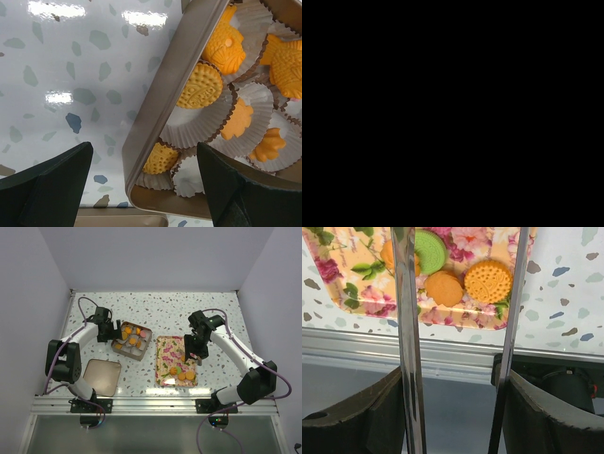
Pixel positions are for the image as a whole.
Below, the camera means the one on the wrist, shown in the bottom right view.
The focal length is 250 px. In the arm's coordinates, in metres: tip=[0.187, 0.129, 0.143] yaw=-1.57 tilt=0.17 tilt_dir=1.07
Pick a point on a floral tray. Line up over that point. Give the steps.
Floral tray: pixel (330, 241)
Where the gripper would land: (474, 264)
Offset right in the picture ~ -0.148 m
Offset up in the picture ~ 0.010 m
Picture right, in the arm's axes = (cos(yaw), sin(yaw)) = (cos(-1.57), sin(-1.57)) = (0.001, -1.000)
Picture up, in the arm's axes = (-sin(yaw), cos(yaw)) = (1.000, 0.001)
Move = offset right * picture right + offset up * picture up = -0.148 * (0.001, -1.000) + 0.010 * (1.000, 0.001) = (0.010, 0.148) m
New position = tip + move = (0.187, 0.129) + (0.010, 0.148) = (0.197, 0.277) m
Distance to move = sqrt(0.010**2 + 0.148**2) = 0.148 m
Already lined up (within 0.02 m)? 0.148 >= 0.02, so no
